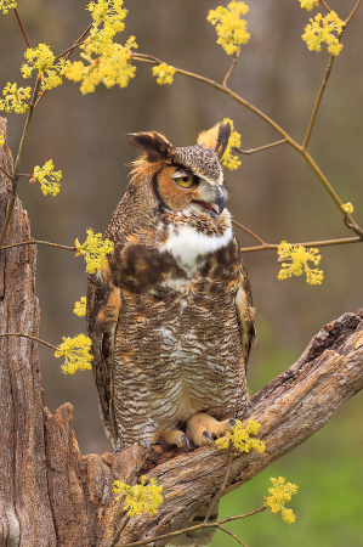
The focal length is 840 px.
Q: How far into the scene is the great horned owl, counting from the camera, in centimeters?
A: 110.2 cm
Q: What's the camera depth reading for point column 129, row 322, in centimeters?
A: 112.9 cm
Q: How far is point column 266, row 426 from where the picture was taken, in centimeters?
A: 108.6 cm
